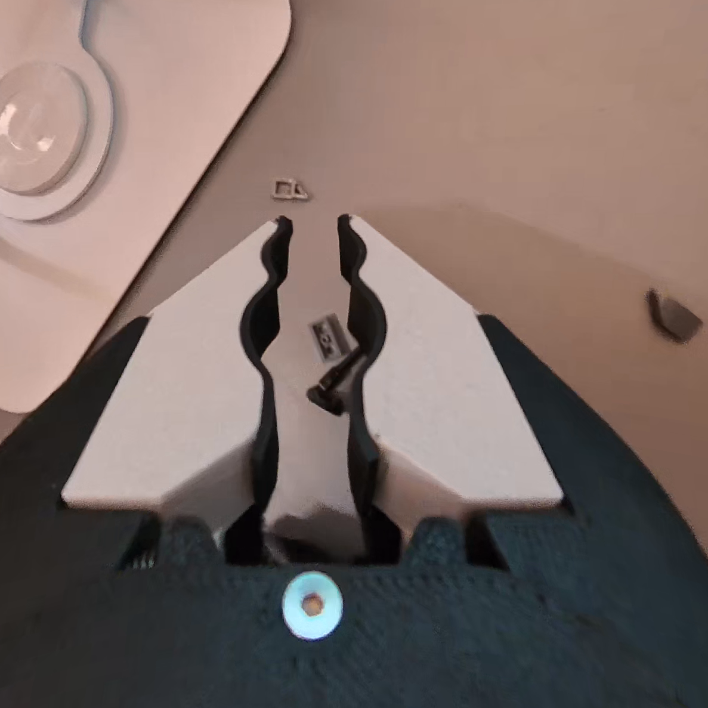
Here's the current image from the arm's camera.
<question>How far is the spot at (118, 164) from me, looking through this camera in cm? Answer in JSON.</question>
<answer>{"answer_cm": 19.3}</answer>
<question>Depth of the spot at (39, 116) from the viewer in cm? Answer in JSON.</question>
<answer>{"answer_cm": 19.0}</answer>
<question>Estimate how far from the lens the spot at (243, 426) is. Give it in cm. Answer in JSON.</question>
<answer>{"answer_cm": 7.4}</answer>
<question>How far apart are the spot at (419, 142) and the spot at (118, 164) in real space, point to point in cm? Answer in JSON.</question>
<answer>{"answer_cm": 13.0}</answer>
<question>What's the camera's distance to the spot at (419, 142) in cm? Answer in JSON.</question>
<answer>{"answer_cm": 16.8}</answer>
